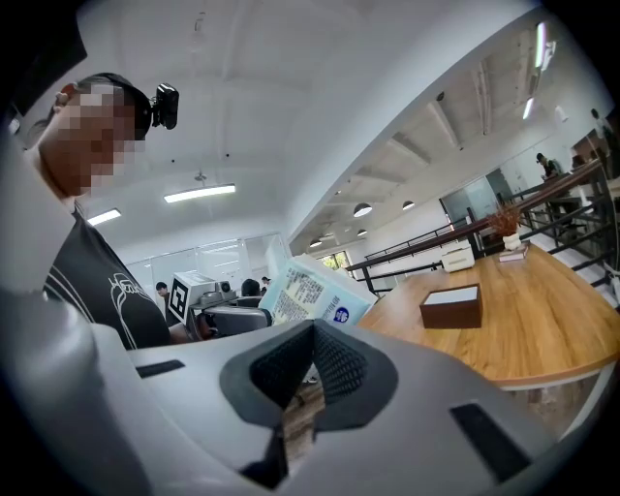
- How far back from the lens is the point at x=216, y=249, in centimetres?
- approx. 297.2cm
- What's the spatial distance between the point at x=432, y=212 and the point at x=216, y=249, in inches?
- approx. 298.7in
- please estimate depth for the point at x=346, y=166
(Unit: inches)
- approx. 67.1in
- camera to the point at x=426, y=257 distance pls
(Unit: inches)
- approx. 198.3in
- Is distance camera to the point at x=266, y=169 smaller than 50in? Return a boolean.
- false
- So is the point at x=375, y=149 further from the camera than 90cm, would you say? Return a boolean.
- true
